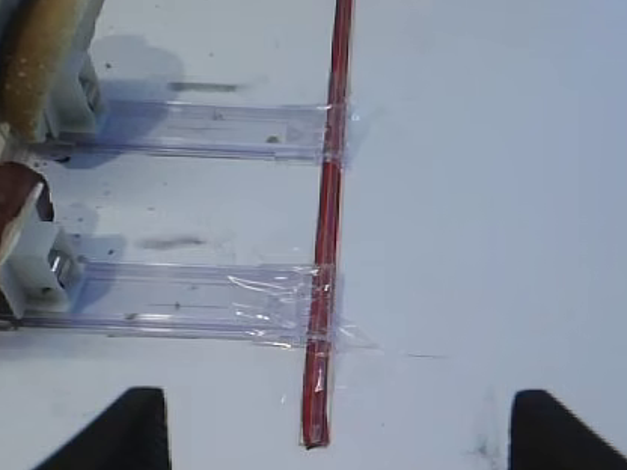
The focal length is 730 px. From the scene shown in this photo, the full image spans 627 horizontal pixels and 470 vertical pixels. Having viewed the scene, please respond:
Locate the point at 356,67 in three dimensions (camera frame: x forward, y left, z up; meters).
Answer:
(0.405, -0.024, 0.092)

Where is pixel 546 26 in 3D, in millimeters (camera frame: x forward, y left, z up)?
(429, -136, 122)

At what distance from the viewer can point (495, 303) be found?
314mm

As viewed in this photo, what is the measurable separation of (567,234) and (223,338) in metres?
0.163

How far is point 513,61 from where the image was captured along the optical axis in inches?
16.12

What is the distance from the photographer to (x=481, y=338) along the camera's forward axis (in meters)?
0.304

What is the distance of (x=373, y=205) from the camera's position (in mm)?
345

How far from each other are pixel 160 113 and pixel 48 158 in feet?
0.193

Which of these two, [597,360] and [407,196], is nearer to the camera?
[597,360]

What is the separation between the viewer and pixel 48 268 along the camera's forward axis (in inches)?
11.12

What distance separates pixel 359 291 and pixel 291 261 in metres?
0.033

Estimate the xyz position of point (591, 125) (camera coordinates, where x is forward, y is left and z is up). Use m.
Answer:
(0.379, -0.144, 0.057)

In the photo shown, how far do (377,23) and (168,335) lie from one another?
0.744 ft

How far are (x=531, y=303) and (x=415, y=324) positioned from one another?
0.052m

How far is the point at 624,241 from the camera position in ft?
1.099

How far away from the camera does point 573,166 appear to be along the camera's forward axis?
36.2cm

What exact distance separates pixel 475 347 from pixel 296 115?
15.4 centimetres

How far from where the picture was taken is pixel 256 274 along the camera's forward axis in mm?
321

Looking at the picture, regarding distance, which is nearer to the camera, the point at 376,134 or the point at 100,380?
the point at 100,380

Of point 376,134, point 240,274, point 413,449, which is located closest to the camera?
point 413,449

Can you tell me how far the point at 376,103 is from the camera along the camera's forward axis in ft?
1.269

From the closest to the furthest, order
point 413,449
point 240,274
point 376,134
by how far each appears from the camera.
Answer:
point 413,449, point 240,274, point 376,134

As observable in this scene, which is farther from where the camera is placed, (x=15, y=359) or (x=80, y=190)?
(x=80, y=190)
